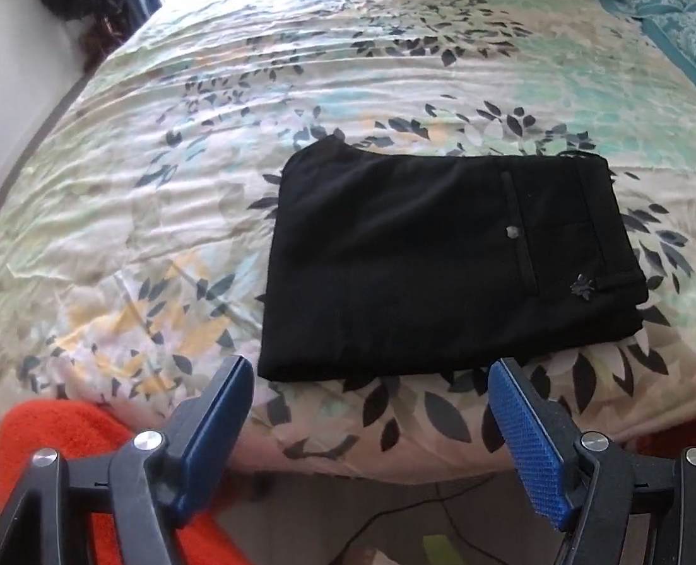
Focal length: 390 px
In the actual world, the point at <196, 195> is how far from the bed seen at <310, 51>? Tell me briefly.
Best guess: 36.9 centimeters.
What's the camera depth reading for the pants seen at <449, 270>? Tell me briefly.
Roughly 29.4 centimeters from the viewpoint.
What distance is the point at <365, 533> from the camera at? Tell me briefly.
59.9 centimeters from the camera.
